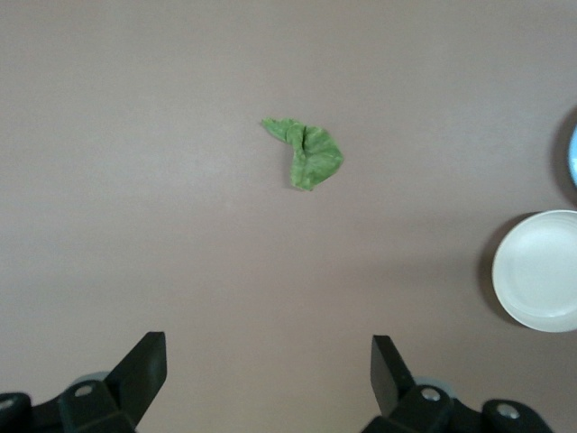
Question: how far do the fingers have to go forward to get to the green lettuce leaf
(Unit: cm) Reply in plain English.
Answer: Measured along the approach axis, the fingertips are short of the green lettuce leaf by 41.4 cm.

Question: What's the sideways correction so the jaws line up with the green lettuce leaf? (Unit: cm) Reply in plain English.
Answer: Laterally, the green lettuce leaf lies away from the gripper tips by 5.2 cm to the right.

